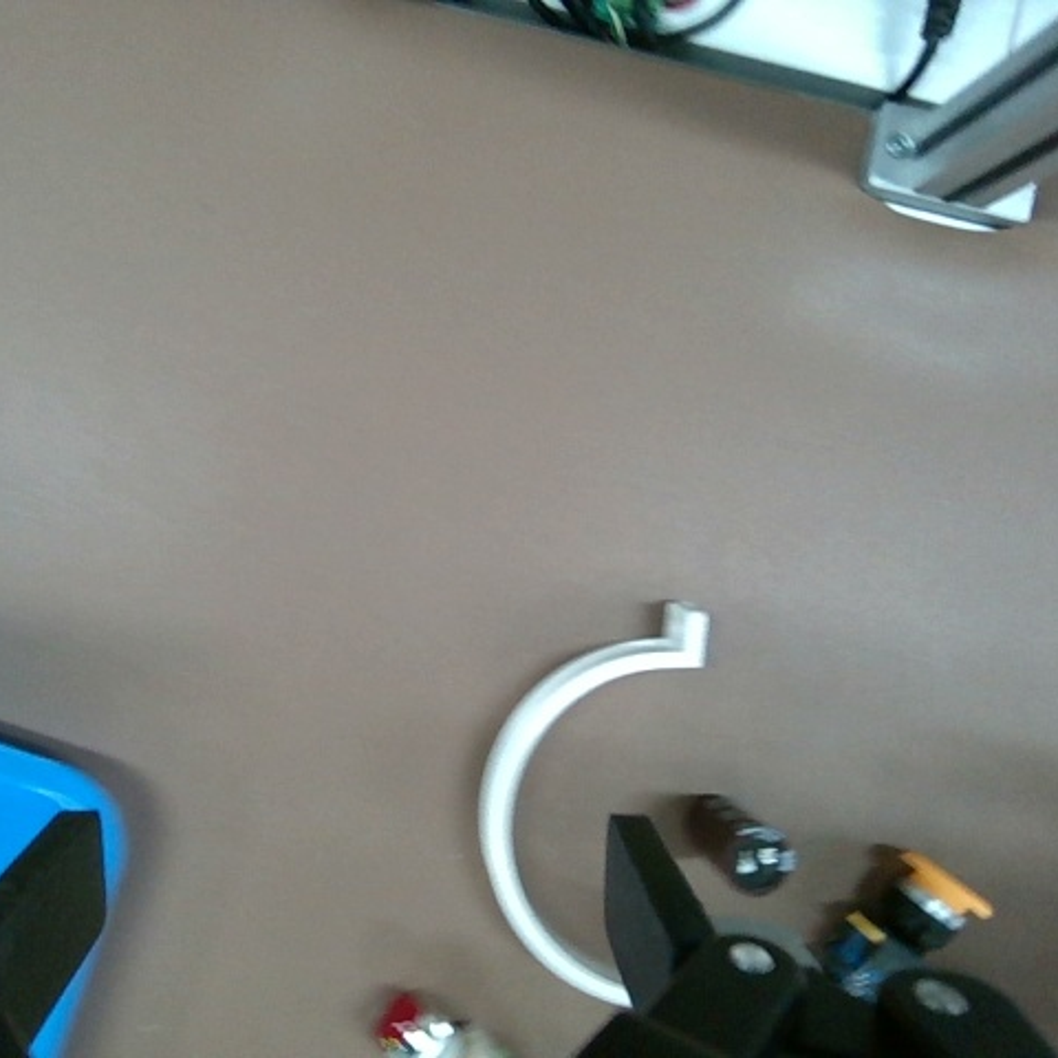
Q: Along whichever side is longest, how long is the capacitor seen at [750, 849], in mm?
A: 51
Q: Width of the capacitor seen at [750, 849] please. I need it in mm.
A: 25
